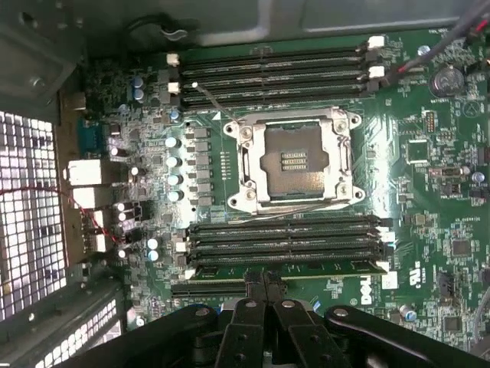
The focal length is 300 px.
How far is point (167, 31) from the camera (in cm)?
21.0
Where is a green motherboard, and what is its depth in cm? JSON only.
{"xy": [429, 191], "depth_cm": 22.5}
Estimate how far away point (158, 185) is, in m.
0.241
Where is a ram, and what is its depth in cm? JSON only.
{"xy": [287, 268], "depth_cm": 23.0}
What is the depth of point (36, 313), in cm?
18.1
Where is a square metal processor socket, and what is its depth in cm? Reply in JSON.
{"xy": [295, 157], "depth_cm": 23.1}
